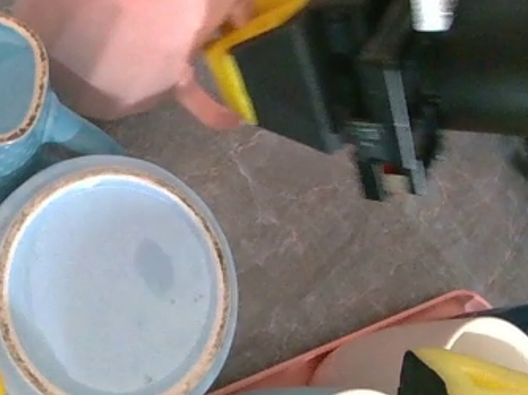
(1) Which of the two gets the smaller horizontal pixel coordinate, the handle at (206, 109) or the white mug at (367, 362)?
Options: the white mug | the handle
Solution: the handle
(2) Counting pixel rows from the top of the image, which of the white mug or the handle has the lower row index?
Options: the white mug | the handle
Solution: the handle
(3) If you reflected this image in a mirror held along its bottom edge, would the reflection show the handle to the right or left of the white mug?
Options: right | left
Solution: left
(4) If the robot collected items in top-down order as shown in the photo, which of the handle or the white mug would be collected earlier?
Options: the white mug | the handle
Solution: the handle
